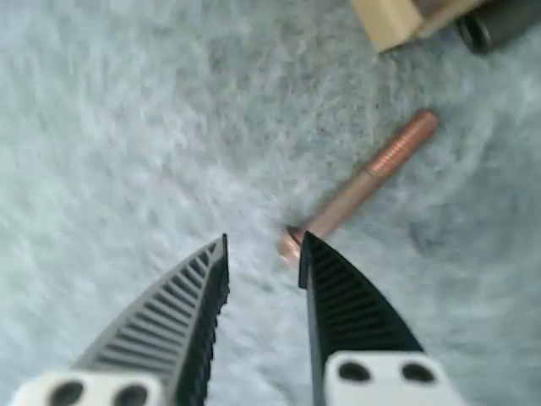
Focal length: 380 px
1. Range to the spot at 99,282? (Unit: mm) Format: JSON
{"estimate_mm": 169}
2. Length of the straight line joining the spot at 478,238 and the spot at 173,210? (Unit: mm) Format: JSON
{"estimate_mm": 118}
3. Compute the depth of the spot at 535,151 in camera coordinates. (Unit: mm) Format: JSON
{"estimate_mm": 132}
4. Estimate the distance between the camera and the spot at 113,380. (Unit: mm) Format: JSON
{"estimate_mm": 71}
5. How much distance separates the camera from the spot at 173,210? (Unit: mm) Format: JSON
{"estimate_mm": 156}
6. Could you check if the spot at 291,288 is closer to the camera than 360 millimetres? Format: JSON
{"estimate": true}
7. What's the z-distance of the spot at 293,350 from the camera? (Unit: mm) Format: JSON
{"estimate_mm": 164}
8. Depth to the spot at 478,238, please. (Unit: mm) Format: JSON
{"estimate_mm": 143}
